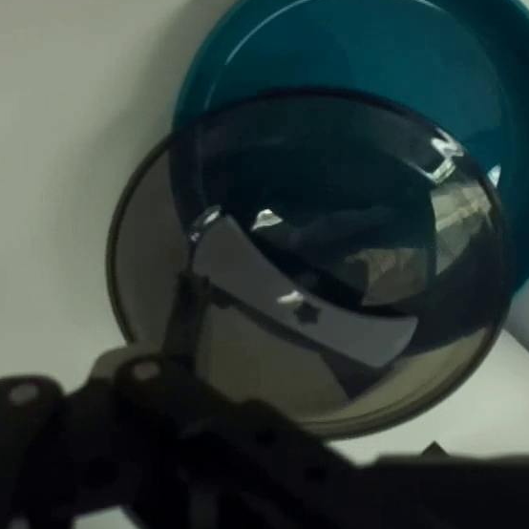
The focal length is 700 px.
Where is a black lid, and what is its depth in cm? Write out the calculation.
Location: (309, 235)
Edges: (133, 175), (497, 328)
Apparent span = sqrt((497 - 133)^2 + (328 - 175)^2) = 395 px
Real span ≈ 10.9 cm
Depth = focal length * real span / apparent span = 700 * 10.9 / 395 = 19.3 cm
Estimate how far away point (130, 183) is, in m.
0.187
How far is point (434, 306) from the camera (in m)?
0.190
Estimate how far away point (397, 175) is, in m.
0.178
